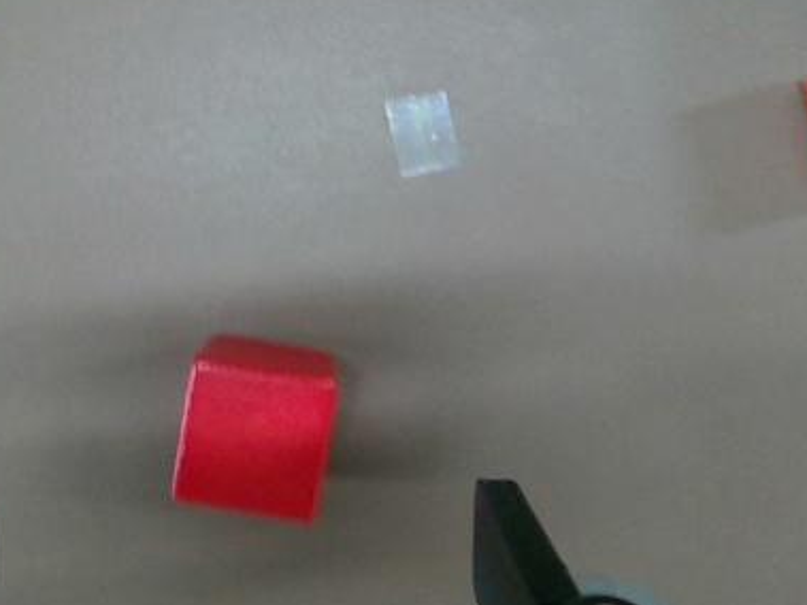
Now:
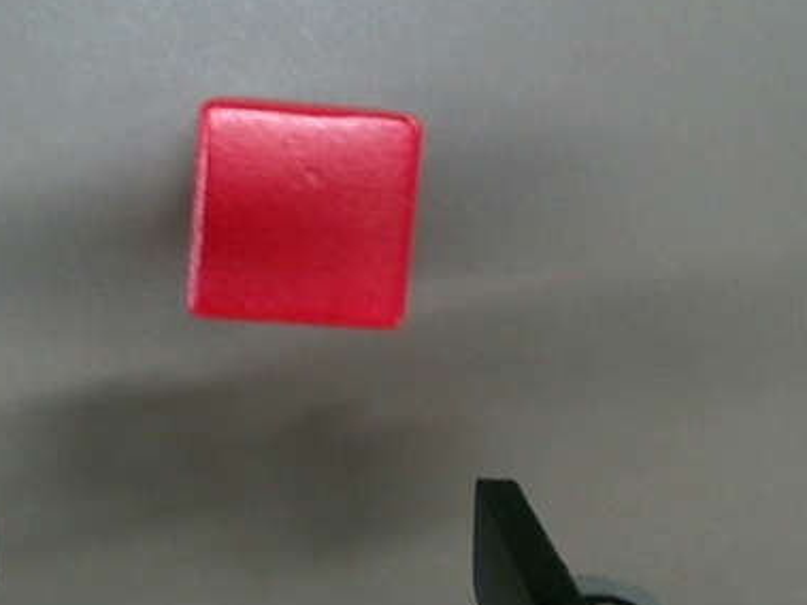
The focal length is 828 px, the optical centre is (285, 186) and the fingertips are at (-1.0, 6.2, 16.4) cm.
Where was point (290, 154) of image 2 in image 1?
[246, 399]
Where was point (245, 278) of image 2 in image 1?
[211, 479]
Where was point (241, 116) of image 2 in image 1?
[215, 370]
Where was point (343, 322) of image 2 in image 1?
[276, 514]
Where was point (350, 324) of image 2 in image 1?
[281, 516]
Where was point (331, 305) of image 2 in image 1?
[267, 503]
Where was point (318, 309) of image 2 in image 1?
[259, 504]
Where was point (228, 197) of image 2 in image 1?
[203, 424]
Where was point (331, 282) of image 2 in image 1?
[269, 488]
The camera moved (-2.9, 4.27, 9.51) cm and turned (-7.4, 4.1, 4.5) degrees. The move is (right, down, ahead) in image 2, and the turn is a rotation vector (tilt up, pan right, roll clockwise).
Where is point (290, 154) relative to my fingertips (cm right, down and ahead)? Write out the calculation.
In image 1: (246, 399)
Lens distortion: small
Corrected for the turn = (246, 399) rotated by (7.4, -4.1, -4.5) degrees = (200, 294)
Shift in y = 294 - 154 = 140 px
Pixels from centre = 294 - 186 = 108 px
Depth = (focal length × move down - pixels from centre × move ahead) / shift = (828 × 4.27 - 108 × 9.51) / 140 = (3535.56 - 1027.08) / 140 = 2508.48 / 140 = 17.9 cm
Right of the camera = (x - centre x) × depth / focal length = (290 - 285) × 17.9 / 828 = 0.1 cm
Down from the camera = (y - centre y) × depth / focal length = (154 - 186) × 17.9 / 828 = -0.7 cm
From the fingertips = (right, down, depth) - fingertips = (0.1, -0.7, 17.9) - (-1.0, 6.2, 16.4) = (1.1, -6.9, 1.5) cm
Between the fingers? no
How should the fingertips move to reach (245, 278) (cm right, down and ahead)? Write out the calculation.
In image 1: (211, 479)
Lens distortion: small
Corrected for the turn = (211, 479) rotated by (7.4, -4.1, -4.5) degrees = (173, 372)
Shift in y = 372 - 278 = 94 px
Pixels from centre = 372 - 186 = 186 px
Depth = (focal length × move down - pixels from centre × move ahead) / shift = (828 × 4.27 - 186 × 9.51) / 94 = (3535.56 - 1768.86) / 94 = 1766.7 / 94 = 18.8 cm
Right of the camera = (x - centre x) × depth / focal length = (245 - 285) × 18.8 / 828 = -0.9 cm
Down from the camera = (y - centre y) × depth / focal length = (278 - 186) × 18.8 / 828 = 2.1 cm
From the fingertips = (right, down, depth) - fingertips = (-0.9, 2.1, 18.8) - (-1.0, 6.2, 16.4) = (0.1, -4.1, 2.4) cm
Between the fingers? no
